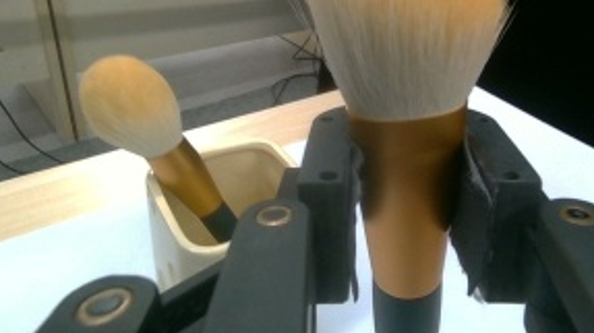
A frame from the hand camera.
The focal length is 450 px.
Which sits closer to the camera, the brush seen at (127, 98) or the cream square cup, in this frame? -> The closer one is the brush.
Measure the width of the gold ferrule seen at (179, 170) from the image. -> 2.2 cm wide.
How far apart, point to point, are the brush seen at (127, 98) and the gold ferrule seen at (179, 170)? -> approx 4.8 cm
